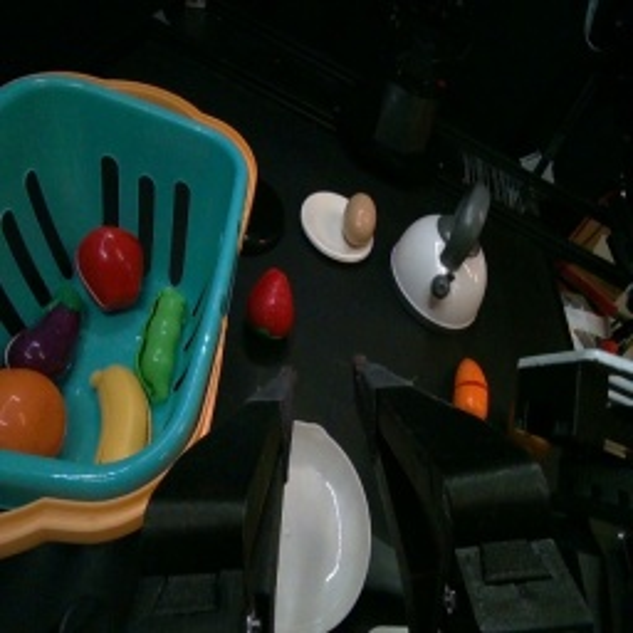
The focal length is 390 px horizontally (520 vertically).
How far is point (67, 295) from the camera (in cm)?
33.1
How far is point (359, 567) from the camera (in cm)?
29.0
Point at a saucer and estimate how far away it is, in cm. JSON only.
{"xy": [325, 223], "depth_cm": 52.7}
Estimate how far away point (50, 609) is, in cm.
24.4
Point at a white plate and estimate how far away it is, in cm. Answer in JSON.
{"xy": [322, 520], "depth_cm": 31.5}
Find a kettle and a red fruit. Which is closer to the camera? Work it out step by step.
Kettle: pixel (456, 248), depth ≈ 46.8 cm
Red fruit: pixel (273, 302), depth ≈ 37.8 cm
Compare the depths: 37.8 < 46.8
Answer: red fruit
